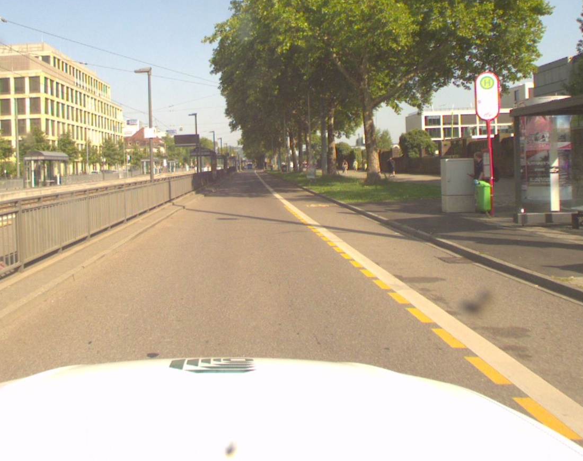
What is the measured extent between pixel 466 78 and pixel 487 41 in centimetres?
482

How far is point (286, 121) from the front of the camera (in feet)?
221

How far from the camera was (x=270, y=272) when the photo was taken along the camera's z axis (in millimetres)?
7849

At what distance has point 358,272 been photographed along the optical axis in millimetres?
7991

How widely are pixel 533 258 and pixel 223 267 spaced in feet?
15.7

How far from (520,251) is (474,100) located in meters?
5.55

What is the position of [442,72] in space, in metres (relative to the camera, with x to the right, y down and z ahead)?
(9.01, -9.69, 32.72)

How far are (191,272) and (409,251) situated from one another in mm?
4338

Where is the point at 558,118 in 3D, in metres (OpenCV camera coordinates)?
(5.96, -2.59, 12.77)

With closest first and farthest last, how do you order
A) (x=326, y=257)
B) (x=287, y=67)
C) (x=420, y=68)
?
(x=326, y=257), (x=420, y=68), (x=287, y=67)

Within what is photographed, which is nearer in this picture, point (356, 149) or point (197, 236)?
point (197, 236)

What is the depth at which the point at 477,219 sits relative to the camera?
13661 mm

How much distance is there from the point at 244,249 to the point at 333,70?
26.1 metres

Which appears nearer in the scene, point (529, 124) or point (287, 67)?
point (529, 124)

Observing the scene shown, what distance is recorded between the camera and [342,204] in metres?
19.8

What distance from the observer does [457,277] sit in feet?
25.9

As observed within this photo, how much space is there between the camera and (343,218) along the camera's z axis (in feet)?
52.0

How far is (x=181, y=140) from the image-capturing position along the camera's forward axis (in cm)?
3317

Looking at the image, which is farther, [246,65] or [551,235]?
[246,65]

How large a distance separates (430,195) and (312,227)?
8914 mm

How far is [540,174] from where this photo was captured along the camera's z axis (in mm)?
13026

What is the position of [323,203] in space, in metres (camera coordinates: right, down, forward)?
(1.14, -1.17, 21.77)

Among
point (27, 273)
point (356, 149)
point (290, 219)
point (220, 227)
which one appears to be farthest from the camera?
point (356, 149)
